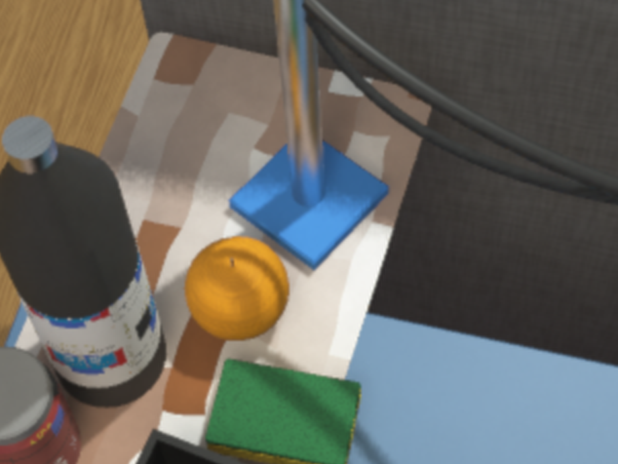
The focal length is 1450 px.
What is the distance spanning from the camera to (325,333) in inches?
43.98

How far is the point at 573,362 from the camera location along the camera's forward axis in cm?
110.0

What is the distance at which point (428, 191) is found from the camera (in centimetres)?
150.0

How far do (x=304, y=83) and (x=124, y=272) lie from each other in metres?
0.185

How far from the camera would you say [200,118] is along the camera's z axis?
121.9cm

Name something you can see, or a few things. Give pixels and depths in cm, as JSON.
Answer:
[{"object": "bottle", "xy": [76, 265], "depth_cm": 89.8}, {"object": "jar", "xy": [15, 419], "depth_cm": 97.0}]

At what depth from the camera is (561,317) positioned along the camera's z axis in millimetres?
1667

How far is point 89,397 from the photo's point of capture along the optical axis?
3.538 feet

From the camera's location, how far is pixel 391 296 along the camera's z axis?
1.730 meters

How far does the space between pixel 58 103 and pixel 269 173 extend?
969 mm

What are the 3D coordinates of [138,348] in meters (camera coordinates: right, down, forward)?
(-0.122, 0.083, 1.036)

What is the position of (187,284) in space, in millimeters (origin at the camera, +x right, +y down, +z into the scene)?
(-91, 39, 1082)

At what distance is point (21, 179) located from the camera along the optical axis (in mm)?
858
